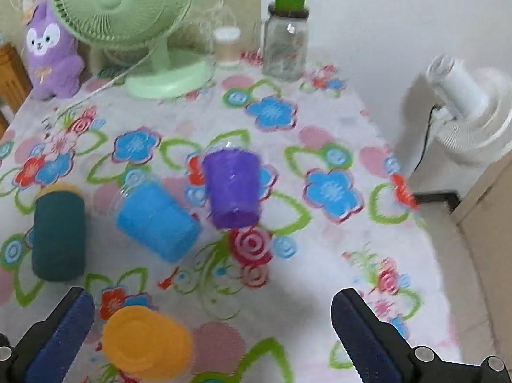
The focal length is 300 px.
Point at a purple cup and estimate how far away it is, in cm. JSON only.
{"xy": [233, 187], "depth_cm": 30.6}
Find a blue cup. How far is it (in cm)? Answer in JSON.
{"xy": [156, 222], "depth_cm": 28.8}
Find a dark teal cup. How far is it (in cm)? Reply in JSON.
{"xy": [58, 235], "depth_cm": 29.3}
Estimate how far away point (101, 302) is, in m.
0.300
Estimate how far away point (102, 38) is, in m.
0.380
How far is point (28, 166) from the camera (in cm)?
43.7
